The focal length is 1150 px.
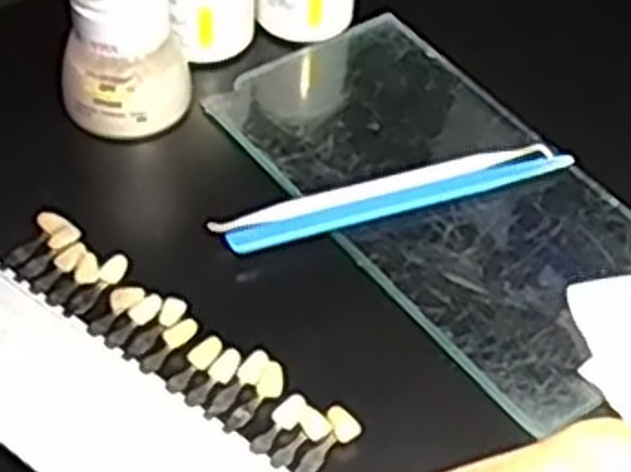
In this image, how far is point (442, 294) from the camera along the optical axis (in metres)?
0.408

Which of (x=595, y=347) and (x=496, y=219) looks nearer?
(x=595, y=347)

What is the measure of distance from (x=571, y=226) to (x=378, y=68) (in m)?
0.114

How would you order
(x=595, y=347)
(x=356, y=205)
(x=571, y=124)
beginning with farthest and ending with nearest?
(x=571, y=124), (x=356, y=205), (x=595, y=347)

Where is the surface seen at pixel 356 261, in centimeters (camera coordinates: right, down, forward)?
(1.5, 0.9, 41.7)

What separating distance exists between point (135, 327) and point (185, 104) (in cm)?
10.7

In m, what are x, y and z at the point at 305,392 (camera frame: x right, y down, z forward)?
(-0.003, 0.051, 0.372)

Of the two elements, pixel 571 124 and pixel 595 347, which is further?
pixel 571 124

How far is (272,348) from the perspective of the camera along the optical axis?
383 mm

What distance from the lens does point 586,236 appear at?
430mm

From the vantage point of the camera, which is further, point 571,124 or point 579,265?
point 571,124

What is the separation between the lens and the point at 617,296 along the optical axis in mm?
401

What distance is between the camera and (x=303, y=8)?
0.483 m

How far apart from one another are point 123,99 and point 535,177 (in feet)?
0.531

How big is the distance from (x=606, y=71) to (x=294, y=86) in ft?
0.597

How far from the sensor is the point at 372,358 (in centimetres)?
38.3

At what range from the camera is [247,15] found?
488mm

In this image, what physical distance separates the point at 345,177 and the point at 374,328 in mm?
74

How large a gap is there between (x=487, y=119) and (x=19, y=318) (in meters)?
0.202

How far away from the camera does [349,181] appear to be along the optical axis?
435 millimetres

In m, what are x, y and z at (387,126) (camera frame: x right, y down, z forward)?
(0.029, -0.044, 0.464)

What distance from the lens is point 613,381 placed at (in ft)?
1.254

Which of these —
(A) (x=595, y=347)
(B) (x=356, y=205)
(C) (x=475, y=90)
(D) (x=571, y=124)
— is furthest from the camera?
(D) (x=571, y=124)
